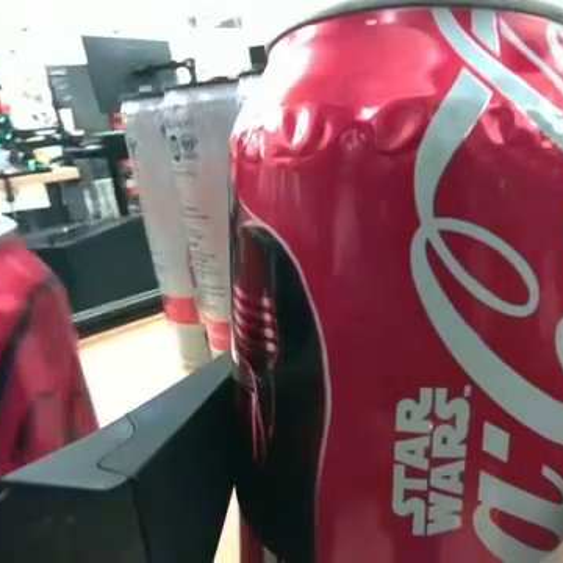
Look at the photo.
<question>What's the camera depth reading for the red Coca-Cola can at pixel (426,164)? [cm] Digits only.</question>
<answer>6.8</answer>
